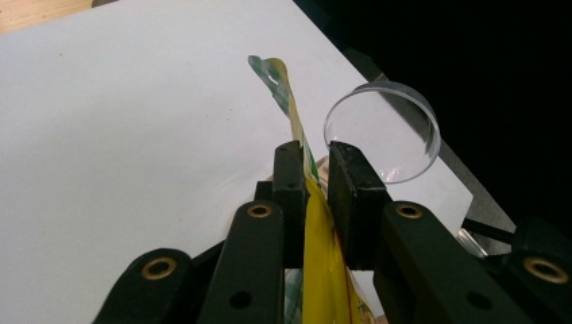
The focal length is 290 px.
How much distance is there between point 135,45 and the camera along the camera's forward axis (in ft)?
1.041

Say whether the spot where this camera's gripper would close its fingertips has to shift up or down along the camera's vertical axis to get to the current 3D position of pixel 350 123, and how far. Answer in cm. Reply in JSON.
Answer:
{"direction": "up", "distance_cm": 3.1}

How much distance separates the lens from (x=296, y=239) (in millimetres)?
82

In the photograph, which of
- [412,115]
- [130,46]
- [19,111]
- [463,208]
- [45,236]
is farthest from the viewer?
[463,208]

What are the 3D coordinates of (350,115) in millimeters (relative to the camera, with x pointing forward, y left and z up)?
(212, -46, 34)

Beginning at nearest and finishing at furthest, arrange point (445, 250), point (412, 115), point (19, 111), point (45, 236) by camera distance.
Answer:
point (445, 250), point (412, 115), point (45, 236), point (19, 111)

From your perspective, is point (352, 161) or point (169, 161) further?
point (169, 161)

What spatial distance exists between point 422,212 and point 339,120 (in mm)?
146

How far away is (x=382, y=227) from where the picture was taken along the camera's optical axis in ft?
0.249

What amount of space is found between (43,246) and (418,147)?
289 millimetres

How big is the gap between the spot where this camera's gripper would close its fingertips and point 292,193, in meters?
0.033

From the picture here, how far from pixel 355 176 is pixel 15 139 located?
0.291 metres

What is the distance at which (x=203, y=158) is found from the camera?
0.989 feet

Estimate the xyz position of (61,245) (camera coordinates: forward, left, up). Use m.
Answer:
(0.227, 0.176, -0.065)

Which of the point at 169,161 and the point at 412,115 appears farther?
the point at 169,161

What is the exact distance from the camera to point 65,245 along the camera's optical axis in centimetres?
22.8

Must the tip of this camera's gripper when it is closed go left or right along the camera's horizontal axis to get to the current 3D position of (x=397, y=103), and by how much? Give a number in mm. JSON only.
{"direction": "right", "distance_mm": 64}

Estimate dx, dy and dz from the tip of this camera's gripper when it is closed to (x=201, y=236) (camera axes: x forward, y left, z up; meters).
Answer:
(0.161, 0.089, -0.068)

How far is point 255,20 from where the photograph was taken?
0.405 meters

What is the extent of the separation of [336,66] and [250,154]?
21.0 centimetres

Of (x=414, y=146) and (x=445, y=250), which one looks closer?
(x=445, y=250)

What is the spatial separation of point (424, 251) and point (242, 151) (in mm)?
275

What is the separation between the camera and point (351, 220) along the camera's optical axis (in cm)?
8.1

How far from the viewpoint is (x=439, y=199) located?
1.385ft

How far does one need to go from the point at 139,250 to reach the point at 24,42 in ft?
0.731

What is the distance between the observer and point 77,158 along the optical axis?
0.254 metres

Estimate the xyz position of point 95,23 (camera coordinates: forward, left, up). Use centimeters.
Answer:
(30.7, 20.2, 14.7)
